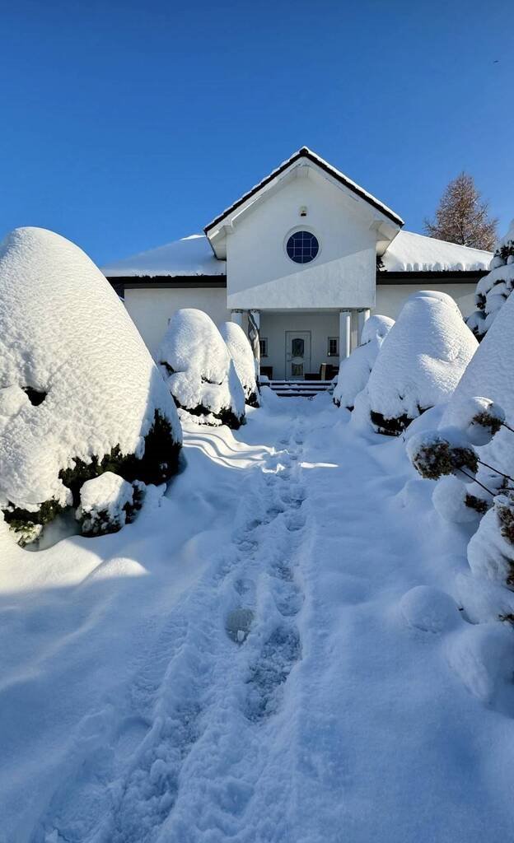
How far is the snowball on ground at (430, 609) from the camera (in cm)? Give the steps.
Endpoints: (399, 610), (459, 610)
Actual size ≈ 31.5 cm
Size in the image = 459 - 399 = 60 px
Focal length ≈ 400 px
Depth = focal length · actual size / size in the image = 400 · 31.5 / 60 = 210.0 cm
